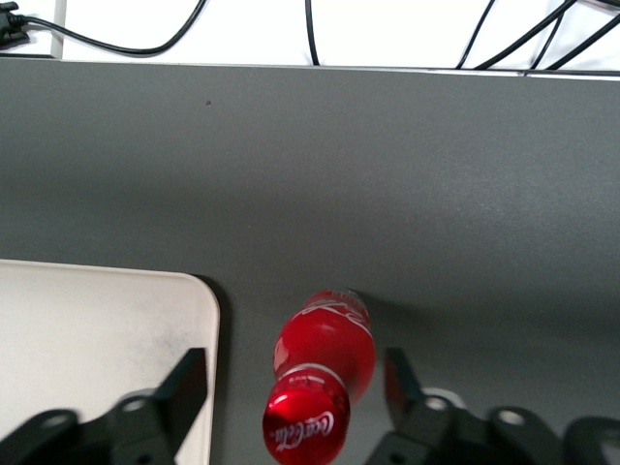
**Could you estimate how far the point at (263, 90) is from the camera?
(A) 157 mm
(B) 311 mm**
B

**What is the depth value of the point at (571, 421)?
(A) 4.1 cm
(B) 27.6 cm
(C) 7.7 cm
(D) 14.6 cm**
B

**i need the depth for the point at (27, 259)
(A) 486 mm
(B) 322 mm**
B

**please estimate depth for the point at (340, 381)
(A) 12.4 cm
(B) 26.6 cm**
A

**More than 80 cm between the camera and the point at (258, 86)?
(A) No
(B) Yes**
A

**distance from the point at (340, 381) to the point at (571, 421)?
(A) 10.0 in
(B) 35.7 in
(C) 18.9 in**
A

